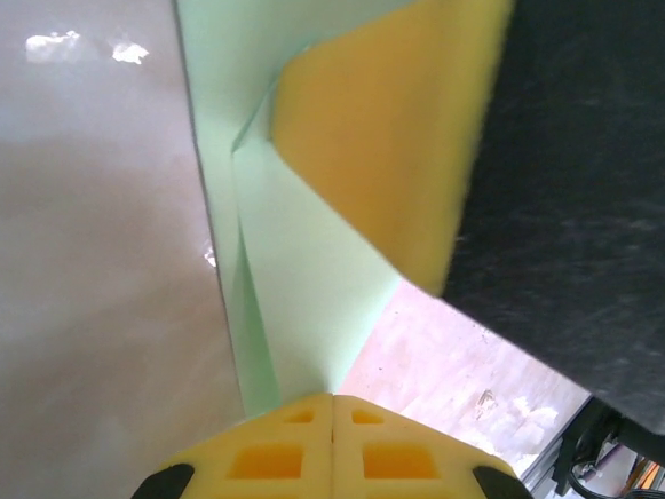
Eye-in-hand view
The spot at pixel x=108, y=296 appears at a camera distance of 69mm.
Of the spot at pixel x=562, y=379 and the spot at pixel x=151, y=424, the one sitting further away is the spot at pixel x=562, y=379.
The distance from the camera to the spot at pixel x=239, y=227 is 80mm.
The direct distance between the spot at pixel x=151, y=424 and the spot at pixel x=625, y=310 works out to 78mm.
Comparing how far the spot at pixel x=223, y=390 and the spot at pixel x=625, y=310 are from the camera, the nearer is the spot at pixel x=625, y=310.
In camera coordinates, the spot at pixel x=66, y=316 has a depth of 66mm.
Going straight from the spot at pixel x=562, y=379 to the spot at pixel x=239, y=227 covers 254mm.
